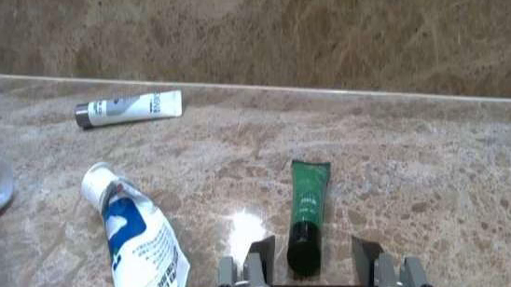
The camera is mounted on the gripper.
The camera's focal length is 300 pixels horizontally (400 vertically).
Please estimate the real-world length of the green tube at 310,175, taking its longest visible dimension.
8.8 centimetres

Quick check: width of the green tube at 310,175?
2.4 centimetres

